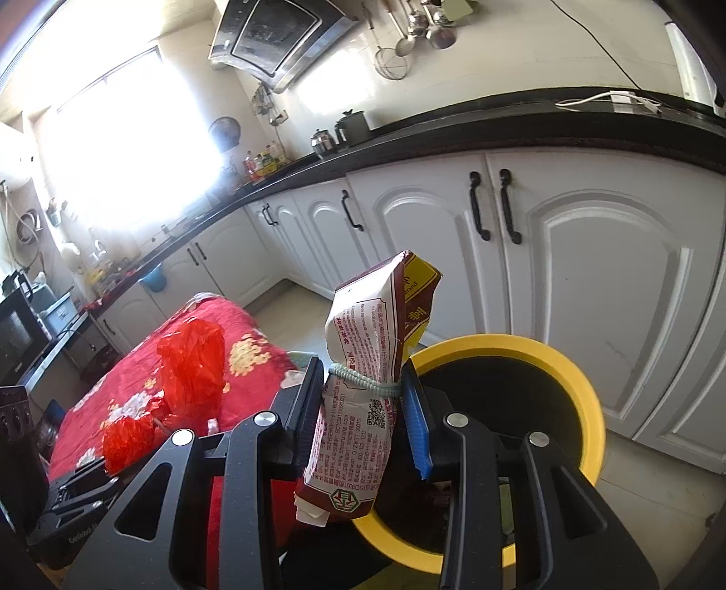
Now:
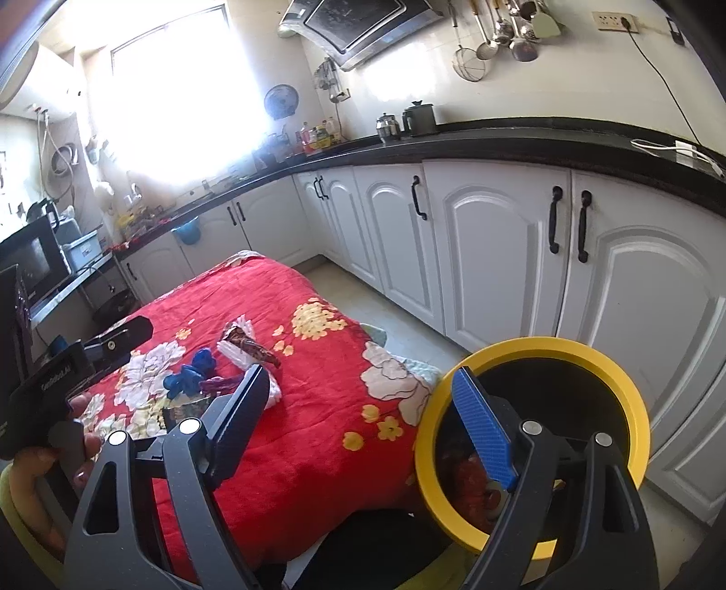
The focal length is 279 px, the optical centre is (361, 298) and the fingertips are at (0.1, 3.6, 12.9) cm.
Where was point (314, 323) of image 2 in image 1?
[244, 360]
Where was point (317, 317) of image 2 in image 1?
[247, 353]
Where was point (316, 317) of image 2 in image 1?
[246, 353]
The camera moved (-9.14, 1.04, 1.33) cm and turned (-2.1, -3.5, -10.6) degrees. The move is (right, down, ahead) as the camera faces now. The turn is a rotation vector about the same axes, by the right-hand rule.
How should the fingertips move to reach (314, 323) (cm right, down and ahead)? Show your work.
Match in image 1: (244, 360)
Lens distortion: too large to triangulate
Depth ≈ 35.3 cm
Right of the camera = (x - centre x) * depth / focal length = (314 - 361) * 35.3 / 279 = -5.9 cm
Down from the camera = (y - centre y) * depth / focal length = (323 - 298) * 35.3 / 279 = 3.2 cm
From the fingertips = (right, down, depth) - fingertips = (-5.9, 3.2, 35.3) - (0.1, 3.6, 12.9) = (-6.0, -0.4, 22.4) cm
Between the fingers? no
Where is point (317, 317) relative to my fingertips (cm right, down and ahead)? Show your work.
Match in image 1: (247, 353)
Lens distortion: too large to triangulate
Depth ≈ 36.4 cm
Right of the camera = (x - centre x) * depth / focal length = (317 - 361) * 36.4 / 279 = -5.7 cm
Down from the camera = (y - centre y) * depth / focal length = (317 - 298) * 36.4 / 279 = 2.5 cm
From the fingertips = (right, down, depth) - fingertips = (-5.7, 2.5, 36.4) - (0.1, 3.6, 12.9) = (-5.8, -1.1, 23.5) cm
Between the fingers? no
